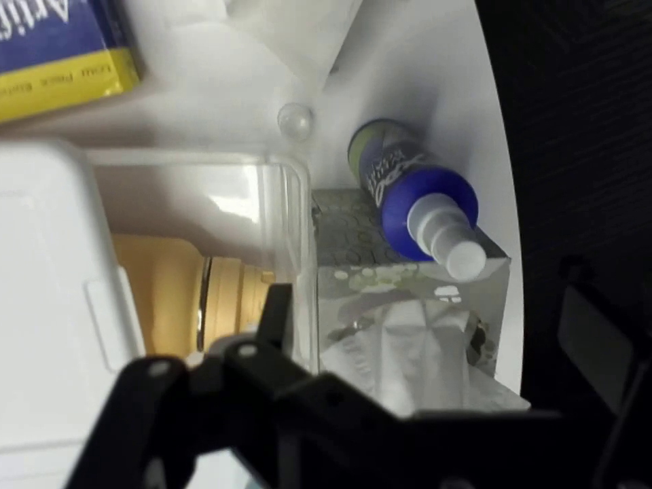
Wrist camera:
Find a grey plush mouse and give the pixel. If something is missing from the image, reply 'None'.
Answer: None
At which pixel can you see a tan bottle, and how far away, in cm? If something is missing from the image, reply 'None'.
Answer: (157, 285), 32.1 centimeters
